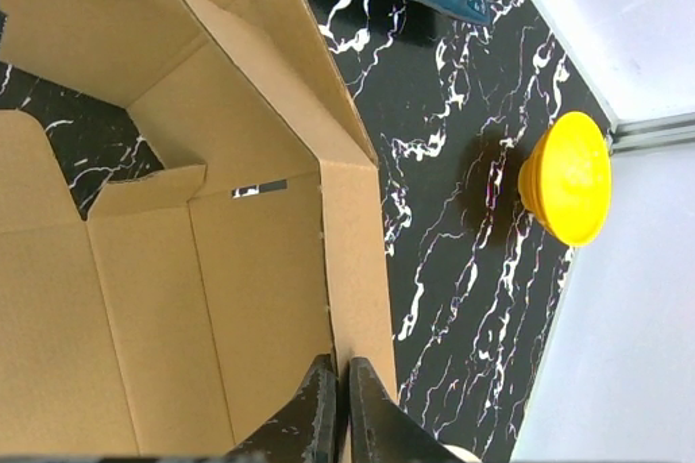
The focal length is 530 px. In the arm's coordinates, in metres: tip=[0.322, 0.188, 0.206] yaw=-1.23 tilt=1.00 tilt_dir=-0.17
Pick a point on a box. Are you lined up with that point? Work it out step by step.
Box: pixel (147, 328)
Where the gripper would land, going straight down: (144, 321)
Offset right in the picture ≈ 0.001 m
Offset up in the picture ≈ -0.005 m
Picture right, in the arm's axes = (cos(yaw), sin(yaw)) = (cos(-1.23), sin(-1.23)) = (0.334, -0.942)
Picture up, in the arm's axes = (-sin(yaw), cos(yaw)) = (0.942, 0.334)
Move = offset right * picture right + offset up * picture up = 0.001 * (0.334, -0.942) + (-0.005) * (0.942, 0.334) = (-0.004, -0.003) m
New position = tip + move = (0.322, 0.188) + (-0.004, -0.003) = (0.318, 0.185) m
Length of the move = sqrt((-0.004)^2 + (-0.003)^2) = 0.005 m
Lined up (within 0.02 m)? 0.005 < 0.02, so yes
